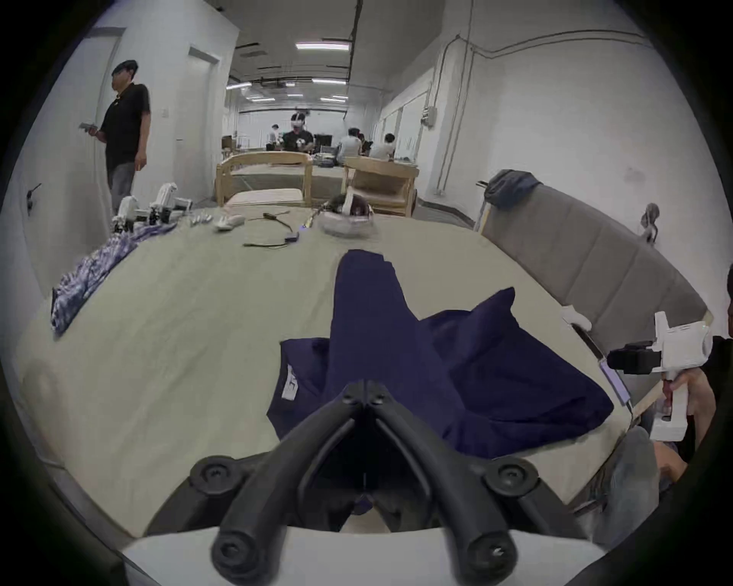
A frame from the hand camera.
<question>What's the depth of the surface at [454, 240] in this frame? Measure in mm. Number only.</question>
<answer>881</answer>
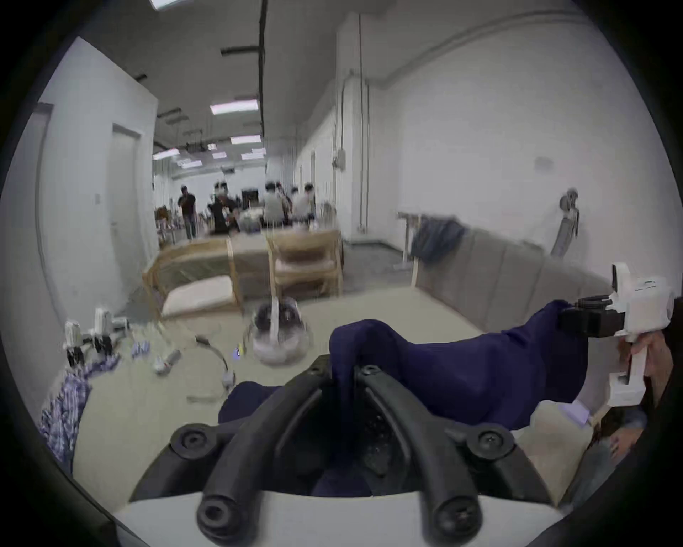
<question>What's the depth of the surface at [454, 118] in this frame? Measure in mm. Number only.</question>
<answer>1735</answer>
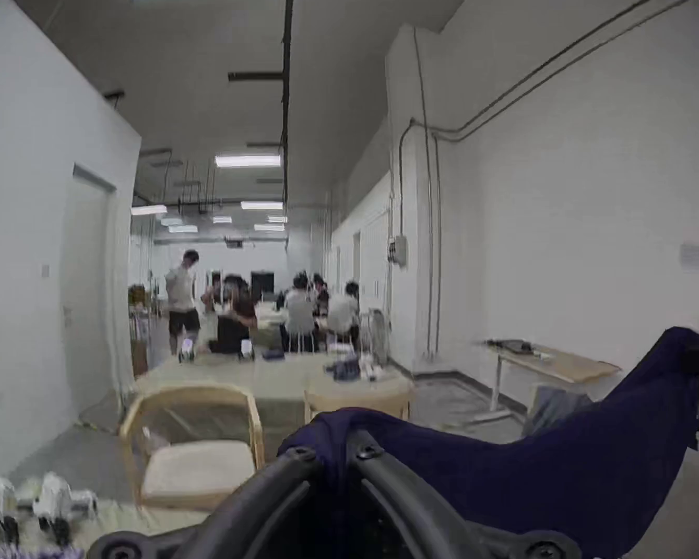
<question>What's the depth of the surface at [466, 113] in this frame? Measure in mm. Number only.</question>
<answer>3420</answer>
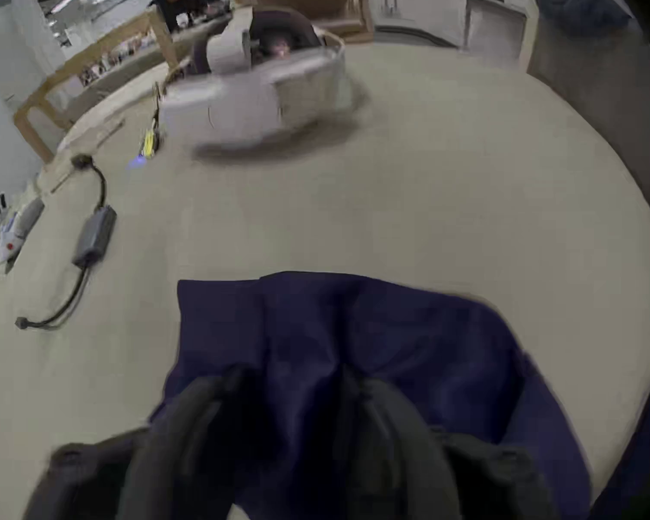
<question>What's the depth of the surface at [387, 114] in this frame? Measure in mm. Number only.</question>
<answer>191</answer>
